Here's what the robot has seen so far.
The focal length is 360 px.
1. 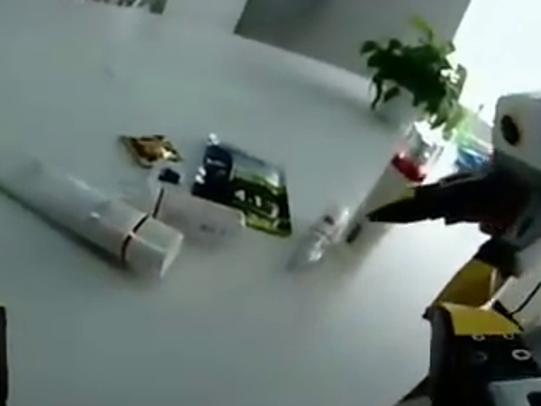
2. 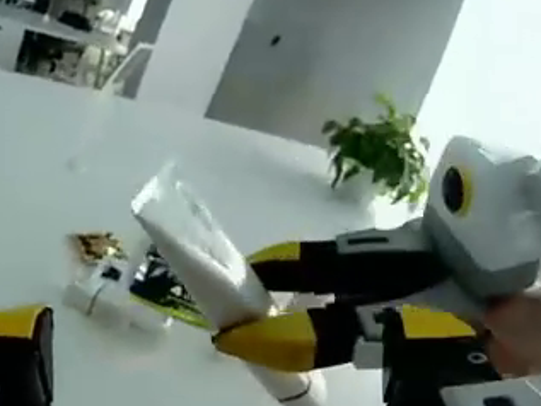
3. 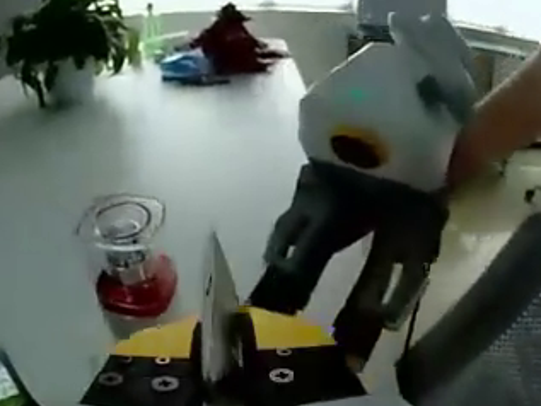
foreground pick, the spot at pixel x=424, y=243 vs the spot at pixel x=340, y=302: spot at pixel x=424, y=243
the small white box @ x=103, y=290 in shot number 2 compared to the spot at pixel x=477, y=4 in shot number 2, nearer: small white box @ x=103, y=290 in shot number 2
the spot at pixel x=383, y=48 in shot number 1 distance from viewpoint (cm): 105.9
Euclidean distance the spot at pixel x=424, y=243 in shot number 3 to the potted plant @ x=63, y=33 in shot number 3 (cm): 84.7
